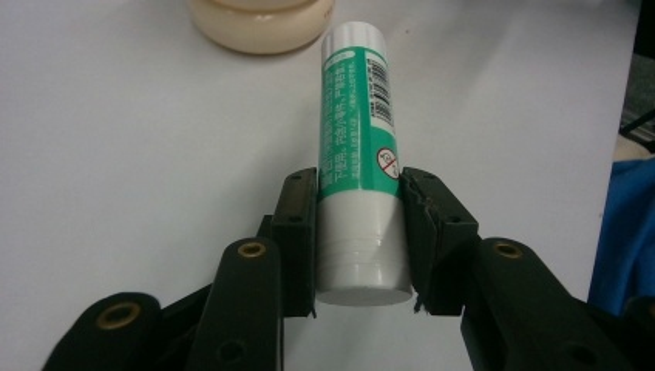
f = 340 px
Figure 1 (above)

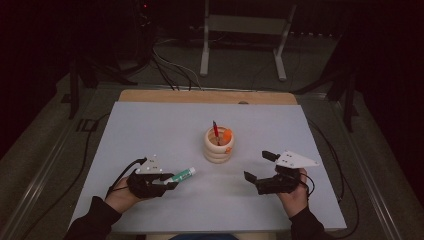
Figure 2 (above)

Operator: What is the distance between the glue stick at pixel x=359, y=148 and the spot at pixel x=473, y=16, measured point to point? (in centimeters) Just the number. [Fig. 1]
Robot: 26.0
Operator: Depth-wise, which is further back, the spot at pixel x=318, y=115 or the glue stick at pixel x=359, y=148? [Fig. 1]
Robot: spot at pixel x=318, y=115
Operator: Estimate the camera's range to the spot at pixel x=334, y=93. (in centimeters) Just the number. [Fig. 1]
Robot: 9.8
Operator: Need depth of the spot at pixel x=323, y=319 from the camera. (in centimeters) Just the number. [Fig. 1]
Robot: 15.3
